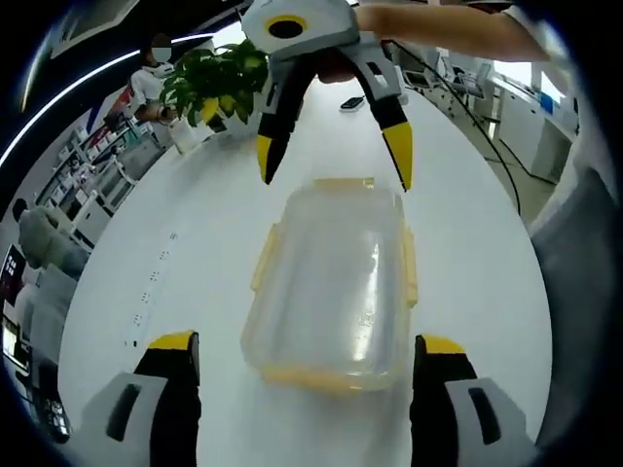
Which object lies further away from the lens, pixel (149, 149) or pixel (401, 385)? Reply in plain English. Of the pair pixel (149, 149) and pixel (401, 385), the one farther out is pixel (149, 149).
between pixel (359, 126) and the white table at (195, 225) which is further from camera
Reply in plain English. Comparing the white table at (195, 225) and pixel (359, 126), the more distant object is pixel (359, 126).
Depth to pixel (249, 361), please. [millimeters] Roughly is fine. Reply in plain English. Pixel (249, 361) appears at a camera distance of 178 mm.
